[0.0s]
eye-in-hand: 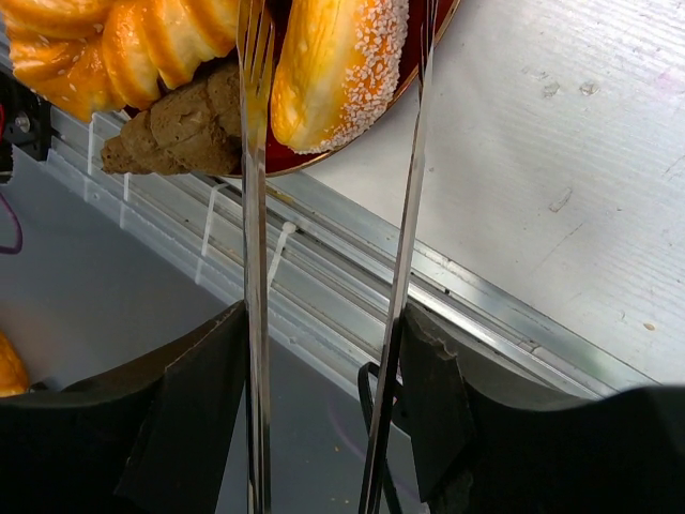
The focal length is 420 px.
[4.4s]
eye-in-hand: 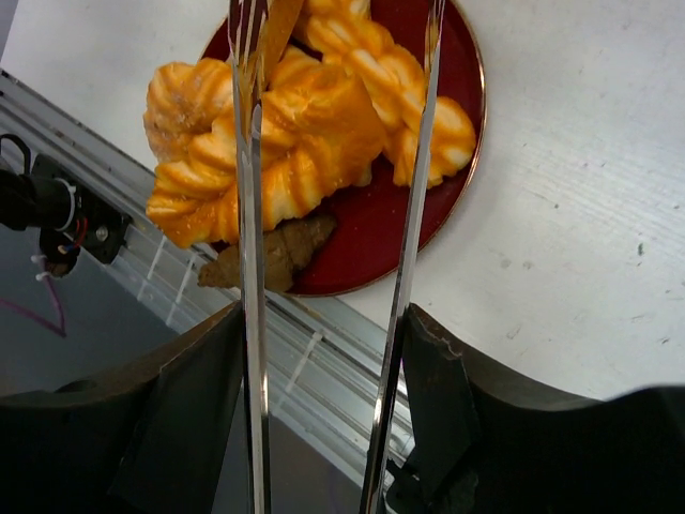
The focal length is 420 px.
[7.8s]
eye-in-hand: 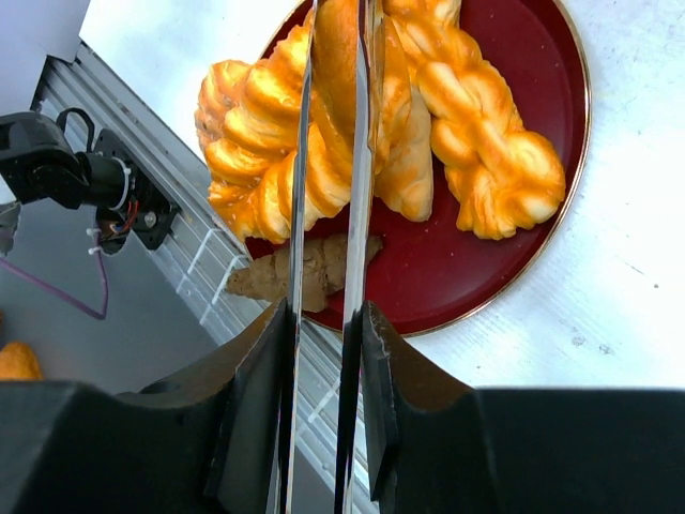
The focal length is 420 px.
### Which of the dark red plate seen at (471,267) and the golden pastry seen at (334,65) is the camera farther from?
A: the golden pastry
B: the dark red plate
B: the dark red plate

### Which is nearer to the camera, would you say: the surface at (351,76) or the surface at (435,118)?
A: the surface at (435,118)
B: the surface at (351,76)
B: the surface at (351,76)

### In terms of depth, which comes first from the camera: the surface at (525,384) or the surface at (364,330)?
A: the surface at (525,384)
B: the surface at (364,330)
B: the surface at (364,330)

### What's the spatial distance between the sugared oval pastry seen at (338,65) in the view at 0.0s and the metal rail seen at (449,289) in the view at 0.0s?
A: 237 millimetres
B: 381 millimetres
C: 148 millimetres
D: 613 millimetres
C: 148 millimetres

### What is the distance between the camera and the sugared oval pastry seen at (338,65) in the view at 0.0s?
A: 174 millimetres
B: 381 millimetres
A: 174 millimetres

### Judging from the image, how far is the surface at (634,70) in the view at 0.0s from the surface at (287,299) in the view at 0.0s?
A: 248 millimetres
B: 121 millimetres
A: 248 millimetres

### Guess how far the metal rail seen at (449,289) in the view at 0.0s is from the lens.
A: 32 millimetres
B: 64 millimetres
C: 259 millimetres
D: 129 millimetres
C: 259 millimetres

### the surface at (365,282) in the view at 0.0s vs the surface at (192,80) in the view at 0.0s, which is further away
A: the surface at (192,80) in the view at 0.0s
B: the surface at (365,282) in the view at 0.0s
B: the surface at (365,282) in the view at 0.0s

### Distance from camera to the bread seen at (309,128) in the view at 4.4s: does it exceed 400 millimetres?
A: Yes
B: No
B: No

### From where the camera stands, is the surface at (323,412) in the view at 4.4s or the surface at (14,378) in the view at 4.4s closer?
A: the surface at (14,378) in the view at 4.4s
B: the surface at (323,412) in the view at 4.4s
B: the surface at (323,412) in the view at 4.4s

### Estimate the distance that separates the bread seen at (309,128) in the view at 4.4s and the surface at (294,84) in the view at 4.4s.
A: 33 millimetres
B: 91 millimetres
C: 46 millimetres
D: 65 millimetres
A: 33 millimetres

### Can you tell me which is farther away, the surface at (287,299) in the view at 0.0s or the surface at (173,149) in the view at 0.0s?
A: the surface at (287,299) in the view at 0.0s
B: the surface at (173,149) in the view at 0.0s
A: the surface at (287,299) in the view at 0.0s

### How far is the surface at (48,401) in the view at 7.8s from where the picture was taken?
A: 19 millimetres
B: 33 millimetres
B: 33 millimetres

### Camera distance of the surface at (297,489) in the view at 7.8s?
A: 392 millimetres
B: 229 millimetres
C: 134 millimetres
A: 392 millimetres

